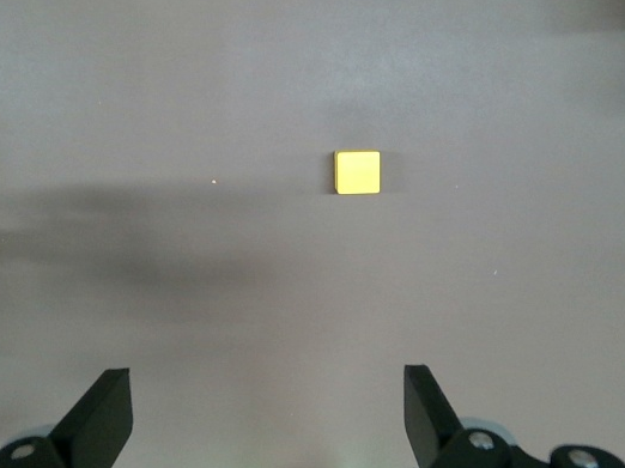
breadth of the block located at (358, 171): 5.6 cm
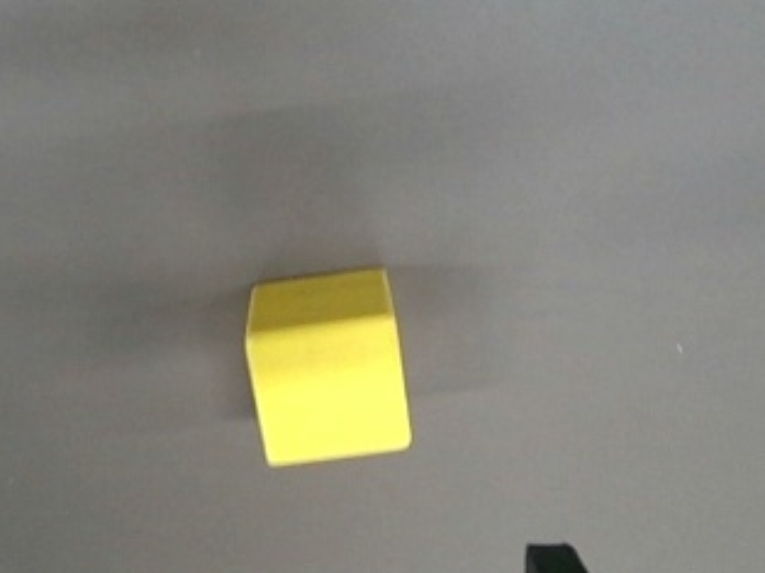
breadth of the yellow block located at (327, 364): 5.2 cm
